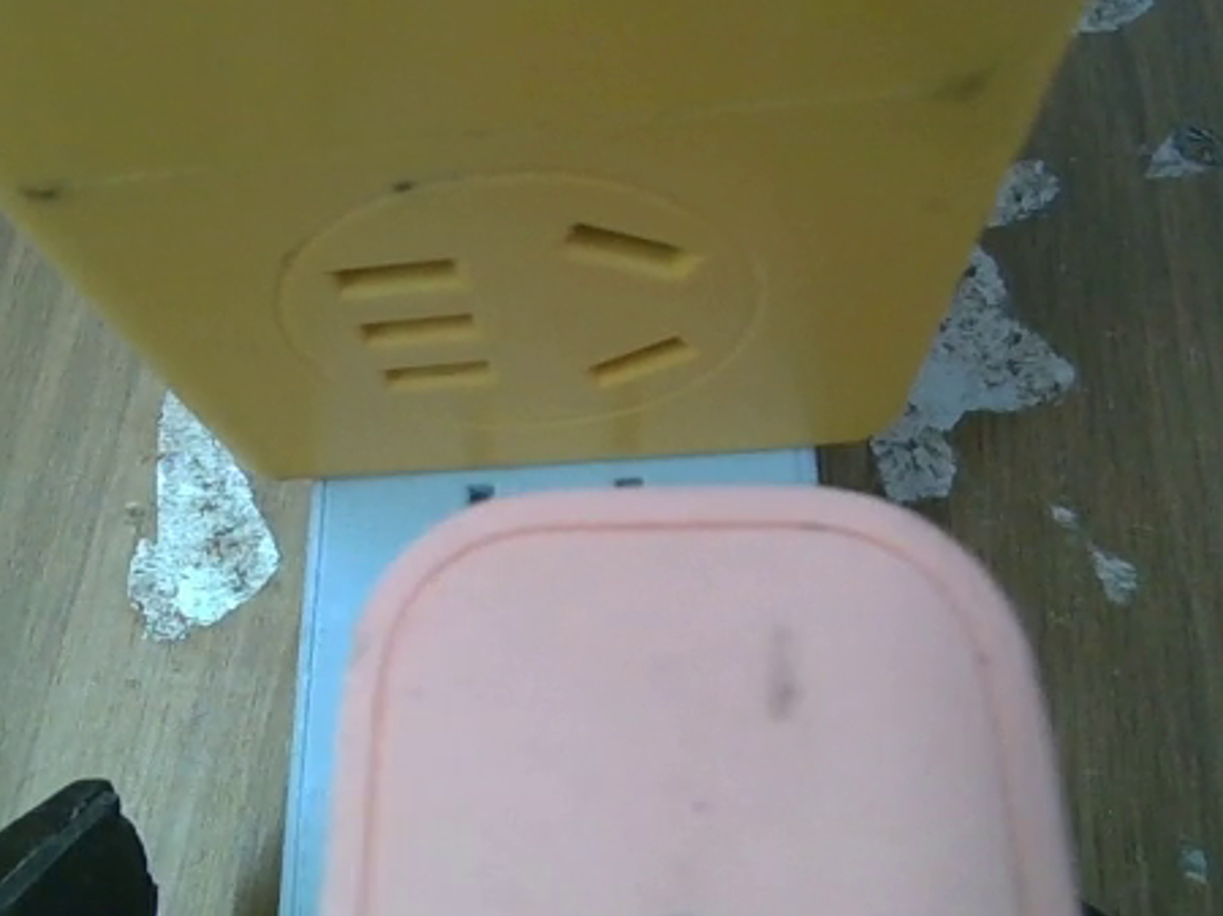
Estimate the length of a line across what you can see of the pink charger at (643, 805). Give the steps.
Actual size ~ 2.7 cm
Edge pixels: (335, 805), (1061, 805)
Apparent size = 1061 - 335 = 726 px
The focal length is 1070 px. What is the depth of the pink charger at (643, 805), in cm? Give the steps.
Distance = focal length * actual size / apparent size = 1070 * 2.7 / 726 = 4.0 cm
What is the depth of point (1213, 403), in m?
0.112
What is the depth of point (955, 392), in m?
0.118
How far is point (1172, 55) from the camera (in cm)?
13.0
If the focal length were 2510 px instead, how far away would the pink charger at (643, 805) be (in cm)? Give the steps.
Distance = focal length * actual size / apparent size = 2510 * 2.7 / 726 = 9.3 cm
